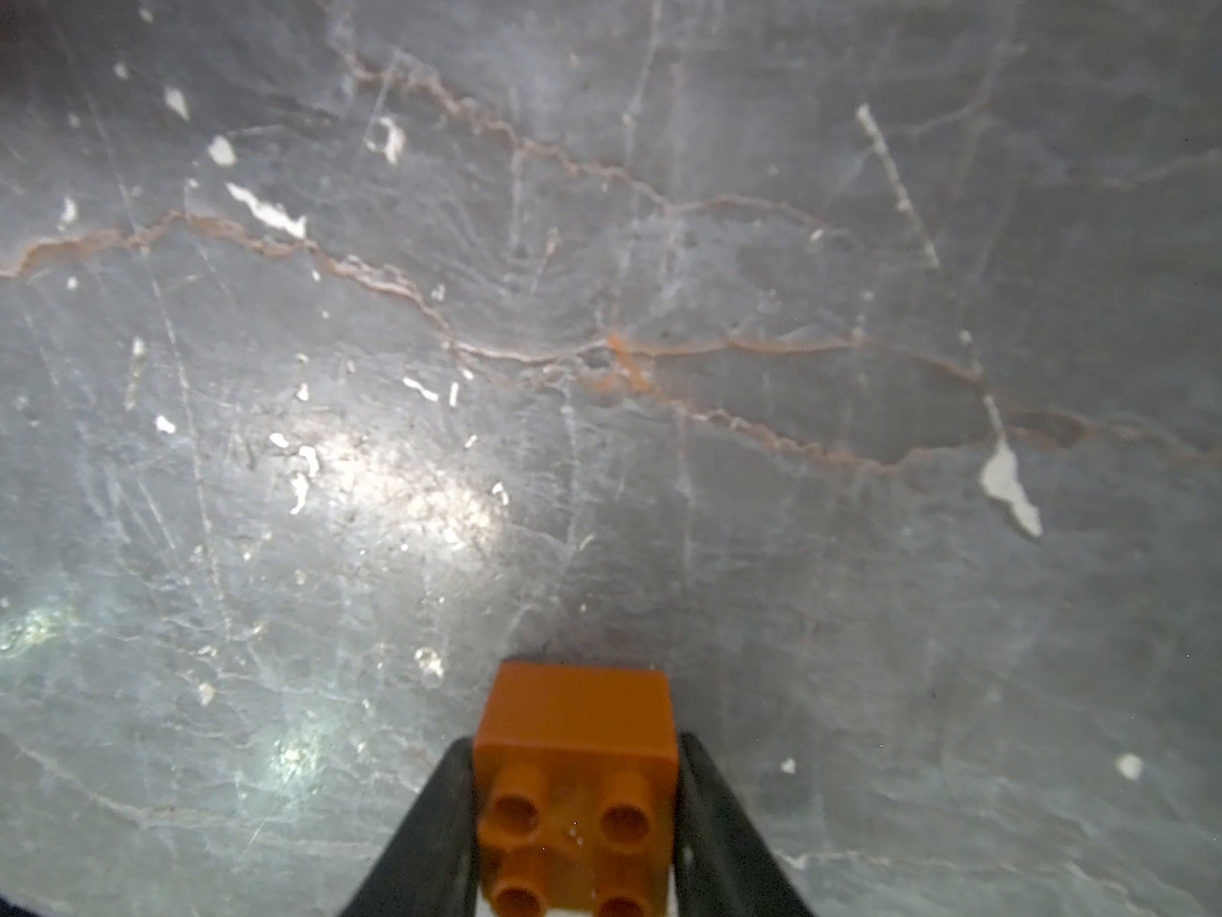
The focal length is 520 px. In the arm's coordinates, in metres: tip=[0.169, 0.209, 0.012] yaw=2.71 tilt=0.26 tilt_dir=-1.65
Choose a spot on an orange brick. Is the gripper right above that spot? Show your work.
Orange brick: at (573, 718)
Spot straight below the gripper: (577, 761)
Error right in the image ≈ 0.000 m
Error up in the image ≈ 0.014 m
Image right, in the arm's axes = (cos(yaw), sin(yaw)) = (cos(2.71), sin(2.71)) = (-0.908, 0.418)
Image up, in the arm's axes = (-sin(yaw), cos(yaw)) = (-0.418, -0.908)
Move = error right · image right + error up · image up = 0.000 · (-0.908, 0.418) + 0.014 · (-0.418, -0.908) = (-0.006, -0.013) m
New position = tip + move = (0.169, 0.209) + (-0.006, -0.013) = (0.163, 0.196) m
Distance to move = √((-0.006)² + (-0.013)²) = 0.014 m
Lined up (within 0.02 m)? 0.014 < 0.02, so yes
